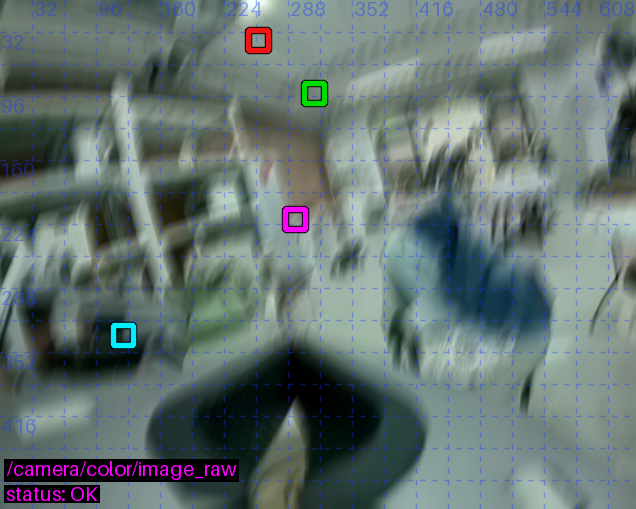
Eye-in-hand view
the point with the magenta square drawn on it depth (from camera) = 2.79 metres
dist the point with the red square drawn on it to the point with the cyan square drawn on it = 2.97 metres
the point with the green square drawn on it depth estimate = 3.52 metres
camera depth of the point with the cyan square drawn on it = 0.13 metres
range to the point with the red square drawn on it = 1.82 metres
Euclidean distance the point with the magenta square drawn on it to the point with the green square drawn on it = 2.56 metres
